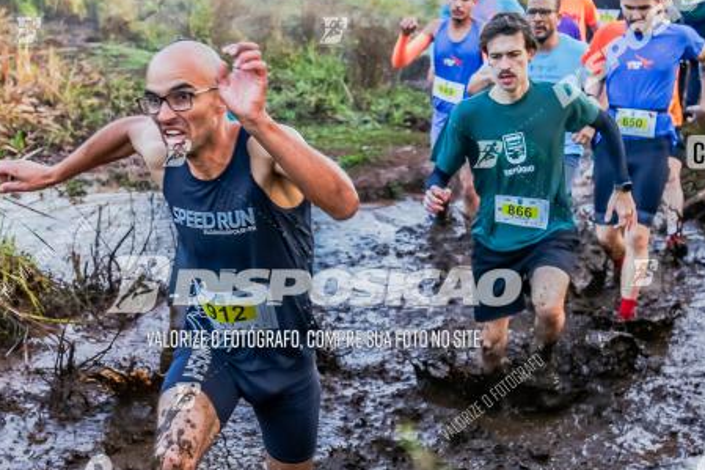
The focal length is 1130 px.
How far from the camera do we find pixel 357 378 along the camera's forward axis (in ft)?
22.3

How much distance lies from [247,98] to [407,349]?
3983 mm

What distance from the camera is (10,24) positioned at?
13343mm

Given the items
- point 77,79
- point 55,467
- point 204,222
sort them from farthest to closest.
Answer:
point 77,79, point 55,467, point 204,222

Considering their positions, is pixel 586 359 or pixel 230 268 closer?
pixel 230 268

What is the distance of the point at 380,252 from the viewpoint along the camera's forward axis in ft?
30.0

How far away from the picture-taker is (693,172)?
11478mm

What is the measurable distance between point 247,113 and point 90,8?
1333 centimetres

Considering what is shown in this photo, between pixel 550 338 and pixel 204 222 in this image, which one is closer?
pixel 204 222

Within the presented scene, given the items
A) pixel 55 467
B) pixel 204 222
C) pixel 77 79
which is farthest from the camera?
pixel 77 79

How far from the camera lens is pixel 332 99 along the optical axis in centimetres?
1356

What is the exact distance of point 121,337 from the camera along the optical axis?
7104 millimetres

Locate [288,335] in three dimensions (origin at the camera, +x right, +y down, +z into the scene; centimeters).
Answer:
(-22, 35, 392)

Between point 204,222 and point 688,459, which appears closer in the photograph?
point 204,222

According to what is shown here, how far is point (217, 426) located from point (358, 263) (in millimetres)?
4990

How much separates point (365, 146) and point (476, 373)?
594 cm

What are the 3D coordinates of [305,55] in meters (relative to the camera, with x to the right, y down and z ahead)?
(-0.61, -2.30, 14.79)

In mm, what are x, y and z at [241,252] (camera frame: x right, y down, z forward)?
(-383, 60, 3878)

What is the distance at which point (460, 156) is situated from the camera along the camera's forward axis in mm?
6186

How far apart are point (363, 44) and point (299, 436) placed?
11.1m

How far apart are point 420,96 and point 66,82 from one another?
4.45 m

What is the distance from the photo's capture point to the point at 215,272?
3.95 m

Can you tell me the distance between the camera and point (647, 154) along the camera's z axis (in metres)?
7.70
